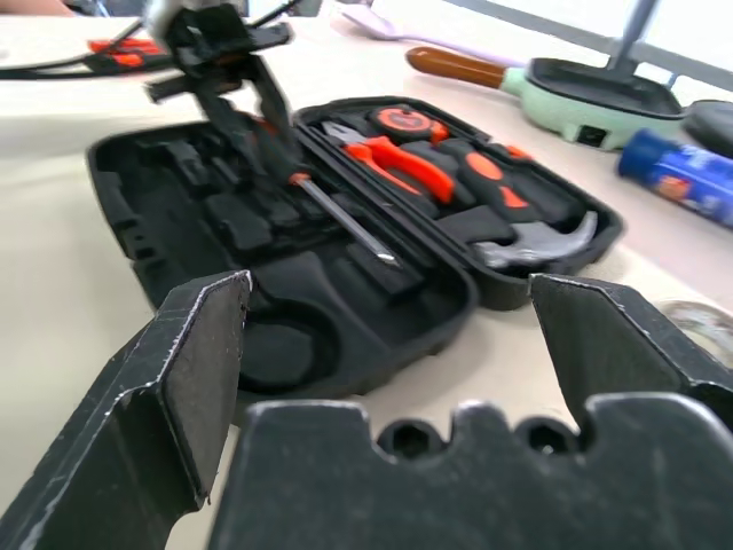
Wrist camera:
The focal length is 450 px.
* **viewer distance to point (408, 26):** 77.8 cm
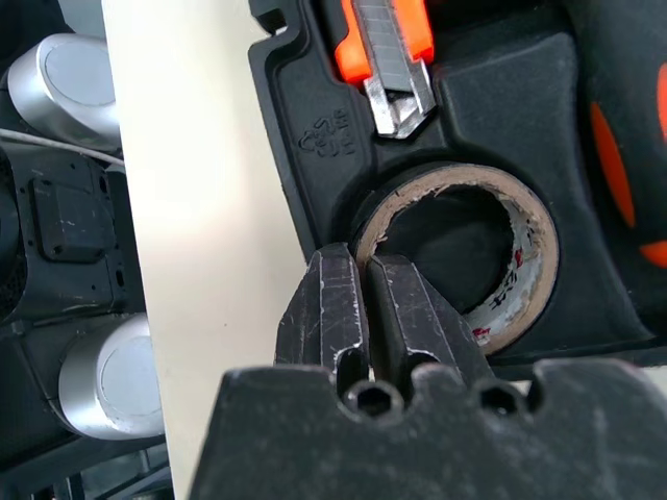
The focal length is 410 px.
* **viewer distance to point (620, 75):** 9.7 cm
